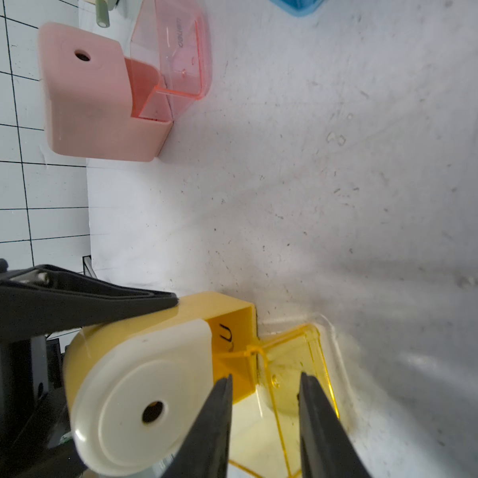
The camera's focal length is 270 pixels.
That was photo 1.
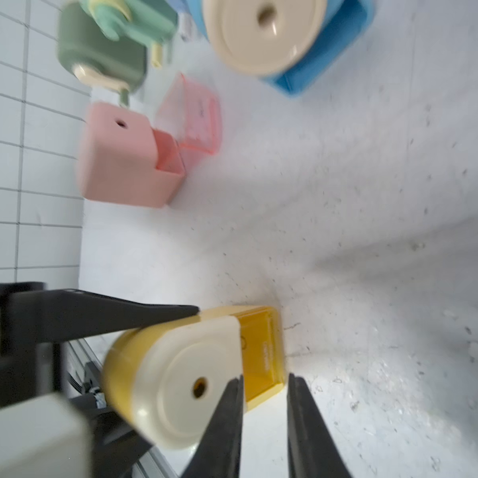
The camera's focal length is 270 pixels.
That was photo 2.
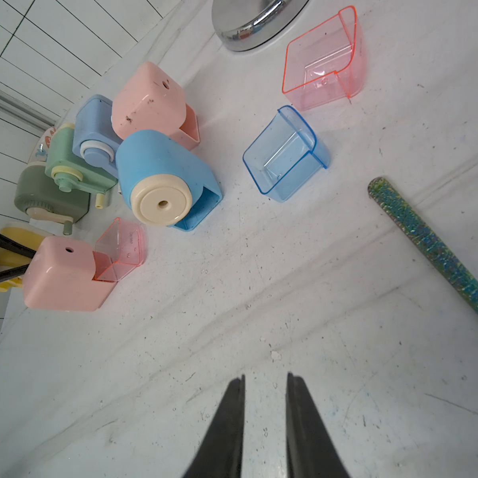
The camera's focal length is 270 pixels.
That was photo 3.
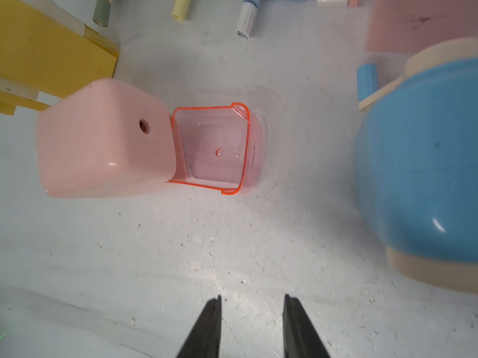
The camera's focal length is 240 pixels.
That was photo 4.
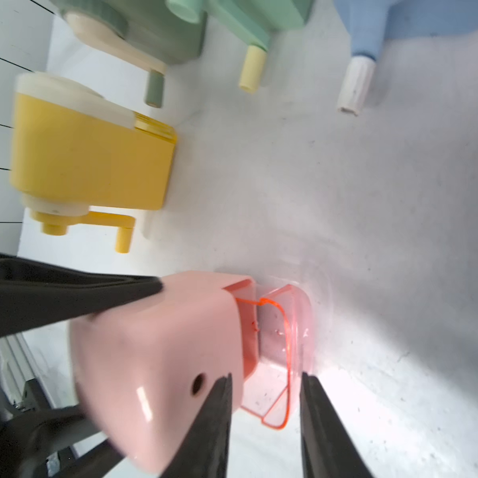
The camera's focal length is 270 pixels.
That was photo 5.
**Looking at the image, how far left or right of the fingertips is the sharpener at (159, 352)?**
Something like 0.036 metres to the left.

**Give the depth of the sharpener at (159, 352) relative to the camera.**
It's 0.091 metres away.

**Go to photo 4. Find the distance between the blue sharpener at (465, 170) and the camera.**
0.072 metres, roughly.

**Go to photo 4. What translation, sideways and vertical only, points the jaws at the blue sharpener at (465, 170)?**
Needs 0.064 metres to the right and 0.057 metres up to point at the blue sharpener at (465, 170).

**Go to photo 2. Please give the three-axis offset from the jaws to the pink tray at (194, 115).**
0.058 metres to the left, 0.075 metres up and 0.163 metres forward, relative to the hand.

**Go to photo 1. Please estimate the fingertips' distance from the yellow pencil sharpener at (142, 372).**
0.047 metres away.

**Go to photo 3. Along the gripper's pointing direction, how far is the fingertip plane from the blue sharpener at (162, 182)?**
Approx. 0.145 metres.

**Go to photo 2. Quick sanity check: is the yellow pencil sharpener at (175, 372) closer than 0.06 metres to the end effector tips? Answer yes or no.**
yes

